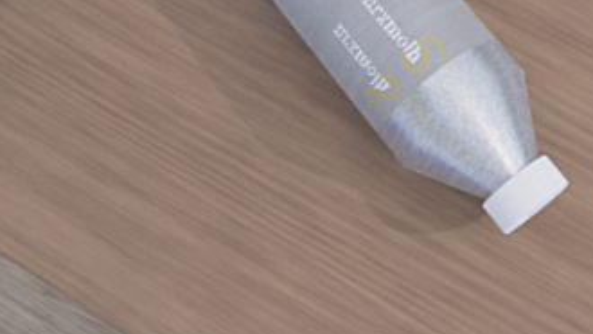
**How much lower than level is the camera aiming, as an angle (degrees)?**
76

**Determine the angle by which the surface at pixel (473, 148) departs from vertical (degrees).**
53

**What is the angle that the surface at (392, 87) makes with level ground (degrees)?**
38

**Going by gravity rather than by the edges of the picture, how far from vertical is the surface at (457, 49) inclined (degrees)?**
72

